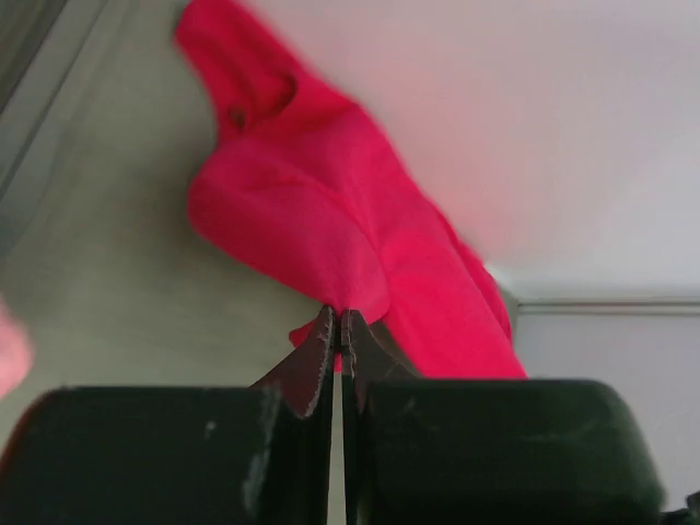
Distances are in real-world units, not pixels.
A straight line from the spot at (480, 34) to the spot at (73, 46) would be 316 millimetres long.
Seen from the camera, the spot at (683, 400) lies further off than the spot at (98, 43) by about 399 millimetres.
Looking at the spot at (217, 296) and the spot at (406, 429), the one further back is the spot at (217, 296).
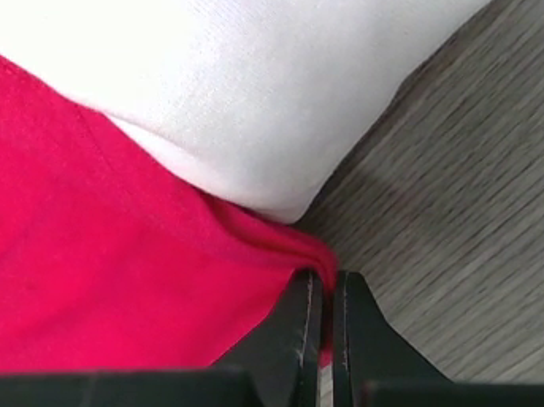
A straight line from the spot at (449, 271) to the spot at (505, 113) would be 44 millimetres long.
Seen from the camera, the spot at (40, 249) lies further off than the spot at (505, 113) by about 67 millimetres.
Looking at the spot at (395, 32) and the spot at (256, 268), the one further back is the spot at (256, 268).
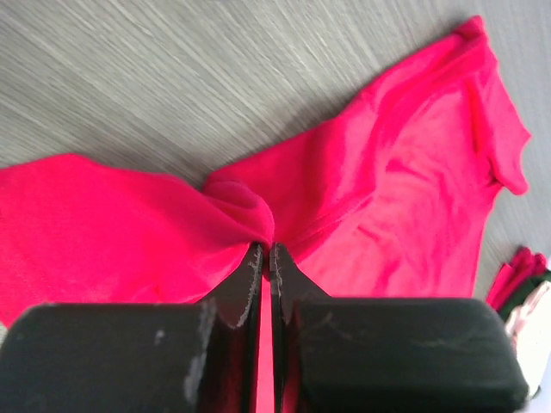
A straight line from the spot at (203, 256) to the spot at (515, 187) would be 441 millimetres long.
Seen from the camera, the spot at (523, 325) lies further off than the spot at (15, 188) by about 381 millimetres.
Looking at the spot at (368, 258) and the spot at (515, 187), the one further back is the spot at (515, 187).
